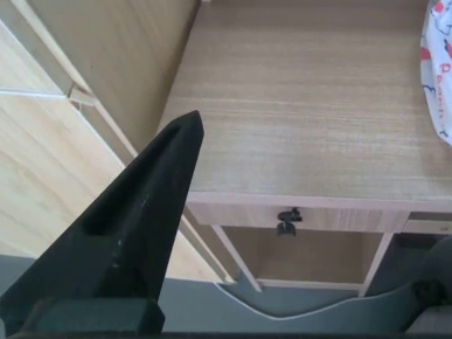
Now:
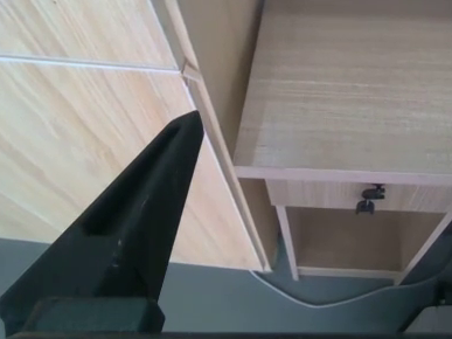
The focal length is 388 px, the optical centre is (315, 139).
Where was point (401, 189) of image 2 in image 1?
[322, 212]
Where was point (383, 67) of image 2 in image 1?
[308, 83]
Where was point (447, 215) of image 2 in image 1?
[385, 234]
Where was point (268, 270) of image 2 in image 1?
[230, 282]
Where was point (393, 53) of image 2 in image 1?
[320, 68]
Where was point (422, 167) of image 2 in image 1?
[334, 190]
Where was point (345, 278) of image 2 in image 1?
[309, 290]
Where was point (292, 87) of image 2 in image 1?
[211, 105]
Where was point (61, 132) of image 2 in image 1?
out of view
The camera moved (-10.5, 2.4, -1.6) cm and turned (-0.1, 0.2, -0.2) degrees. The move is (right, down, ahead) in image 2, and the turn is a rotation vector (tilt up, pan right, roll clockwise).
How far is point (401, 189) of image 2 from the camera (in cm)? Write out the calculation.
Match in image 1: (322, 212)
Lens distortion: small
Without the rotation = (322, 212) rotated by (0.1, -0.2, 0.2) degrees = (320, 211)
Shift in x = 320 − 401 = -81 px
Pixels from centre = 320 − 315 = 5 px
Depth = (focal length × move right − pixels from centre × move ahead) ÷ shift = (388 × (-10.5) − 5 × (-1.6)) ÷ (-81) = (-4074 − (-8)) ÷ (-81) = -4066 ÷ (-81) = 50.2 cm
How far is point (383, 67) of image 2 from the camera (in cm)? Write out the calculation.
Match in image 1: (308, 83)
Lens distortion: small
Without the rotation = (308, 83) rotated by (0.1, -0.2, 0.2) degrees = (307, 82)
Shift in x = 307 − 383 = -76 px
Pixels from centre = 307 − 315 = -8 px
Depth = (focal length × move right − pixels from centre × move ahead) ÷ shift = (388 × (-10.5) − (-8) × (-1.6)) ÷ (-76) = (-4074 − 12.8) ÷ (-76) = -4086.8 ÷ (-76) = 53.8 cm
